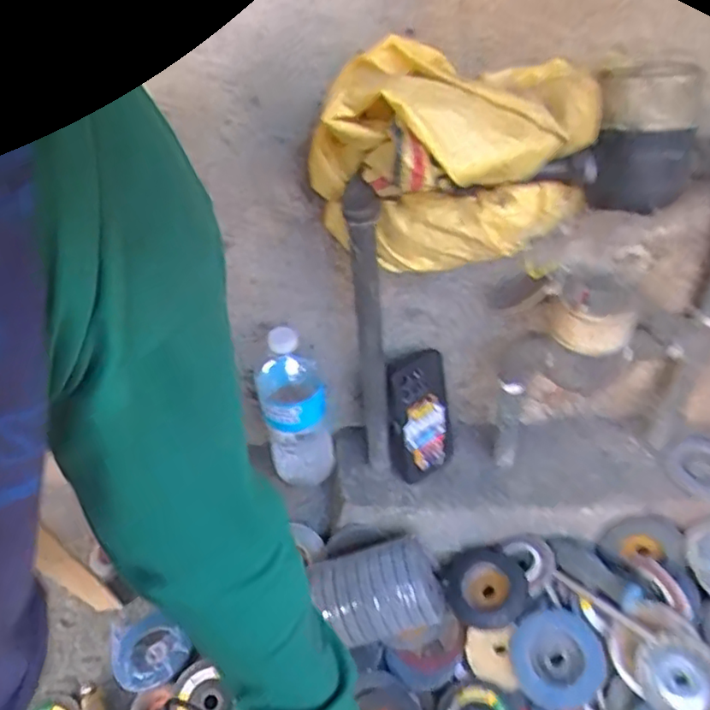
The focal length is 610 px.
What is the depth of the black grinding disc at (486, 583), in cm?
72.2
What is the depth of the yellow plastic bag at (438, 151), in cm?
52.9
